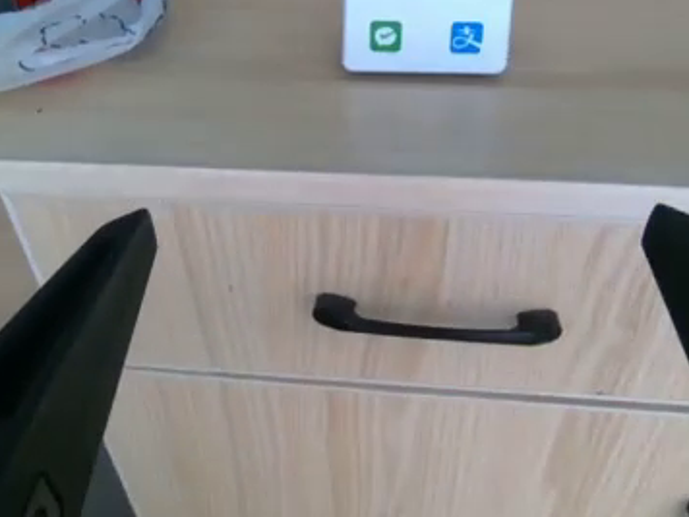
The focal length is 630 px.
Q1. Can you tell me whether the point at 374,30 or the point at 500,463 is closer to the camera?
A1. point at 374,30

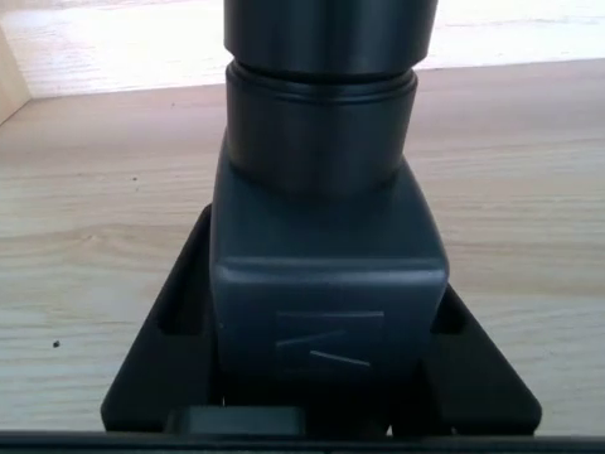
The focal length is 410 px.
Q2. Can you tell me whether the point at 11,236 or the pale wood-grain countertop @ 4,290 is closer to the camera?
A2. pale wood-grain countertop @ 4,290

